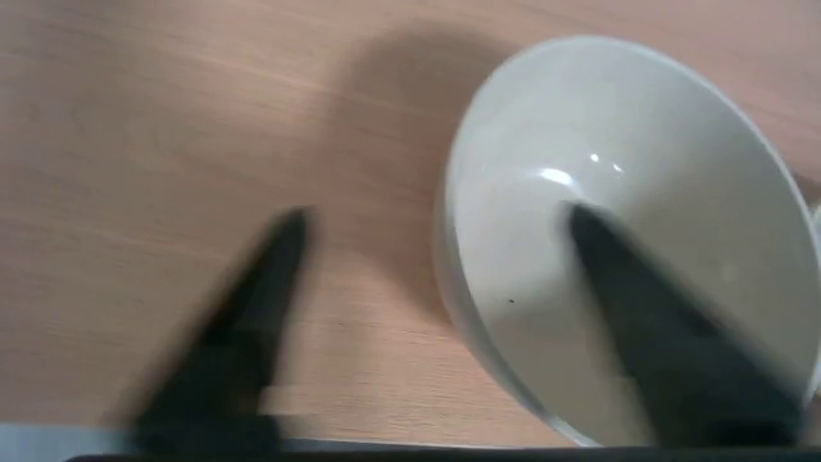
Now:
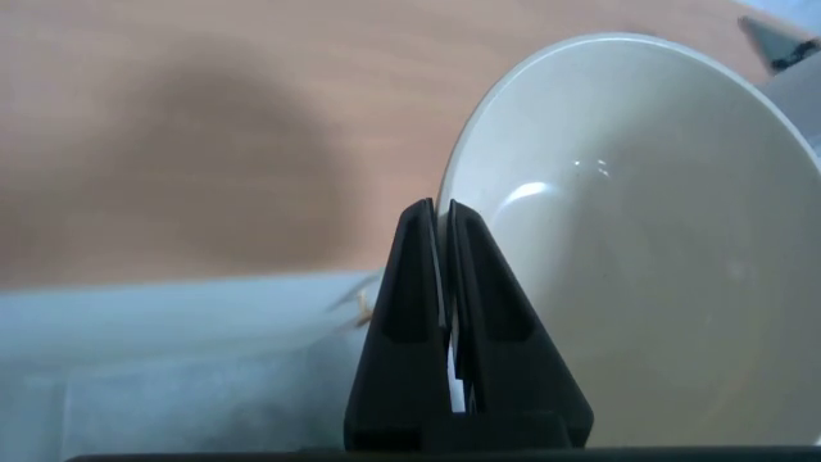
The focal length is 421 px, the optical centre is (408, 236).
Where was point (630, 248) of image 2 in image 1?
out of view
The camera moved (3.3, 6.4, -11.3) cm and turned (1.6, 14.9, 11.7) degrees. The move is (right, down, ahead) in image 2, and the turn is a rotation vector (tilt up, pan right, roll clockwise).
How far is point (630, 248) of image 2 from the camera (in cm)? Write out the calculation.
Same point in image 1: out of view, so can't triangulate
Depth ~ 18.1 cm
